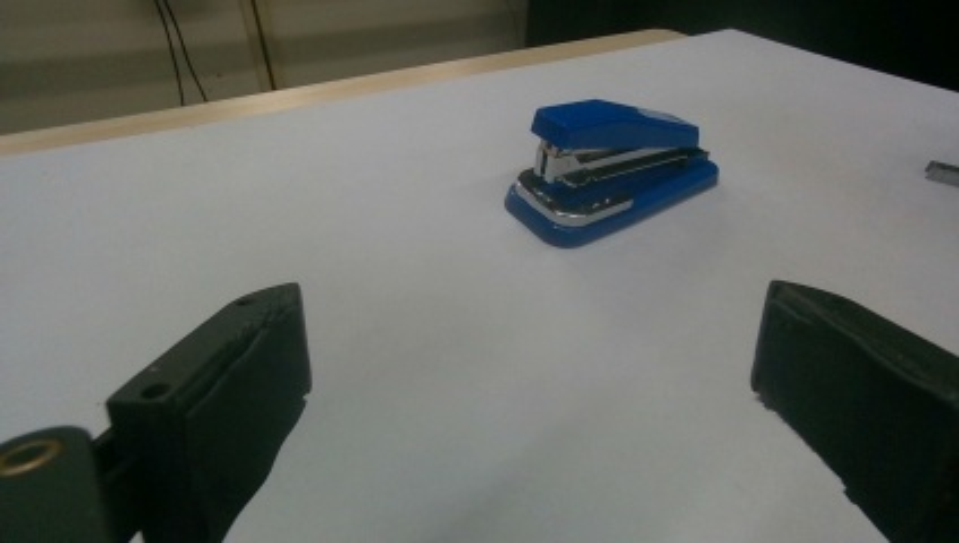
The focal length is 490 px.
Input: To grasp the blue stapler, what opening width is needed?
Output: 6.8 cm.
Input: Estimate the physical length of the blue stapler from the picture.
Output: 11.5 cm.
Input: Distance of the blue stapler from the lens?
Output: 26.8 cm.
